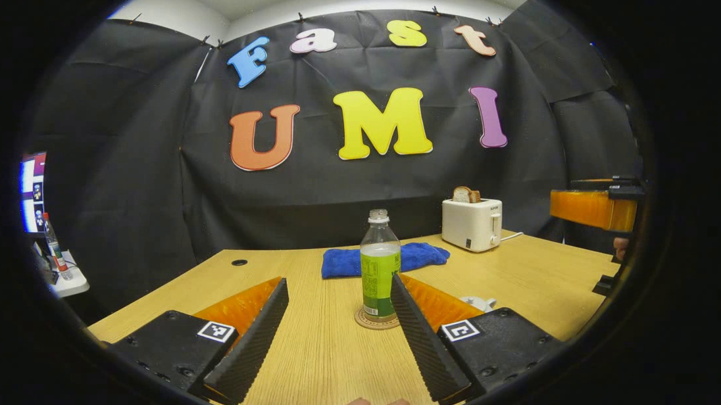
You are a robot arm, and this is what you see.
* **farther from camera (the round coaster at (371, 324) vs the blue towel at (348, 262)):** blue towel
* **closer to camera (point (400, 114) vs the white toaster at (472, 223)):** white toaster at (472, 223)
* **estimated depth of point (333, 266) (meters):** 0.506
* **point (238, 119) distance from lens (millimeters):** 632
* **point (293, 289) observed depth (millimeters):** 398
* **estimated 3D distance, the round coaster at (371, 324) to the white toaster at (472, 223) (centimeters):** 42.0
